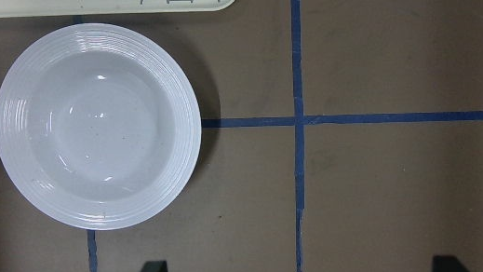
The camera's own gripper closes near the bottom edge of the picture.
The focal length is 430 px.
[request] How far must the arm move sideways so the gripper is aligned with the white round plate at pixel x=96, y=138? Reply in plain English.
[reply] To line the gripper up with the white round plate at pixel x=96, y=138, it needs to move 205 millimeters left.
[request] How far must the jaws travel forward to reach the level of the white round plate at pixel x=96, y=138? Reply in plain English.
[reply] In the pointing direction, the distance still to close between the jaws and the white round plate at pixel x=96, y=138 is 331 millimeters.
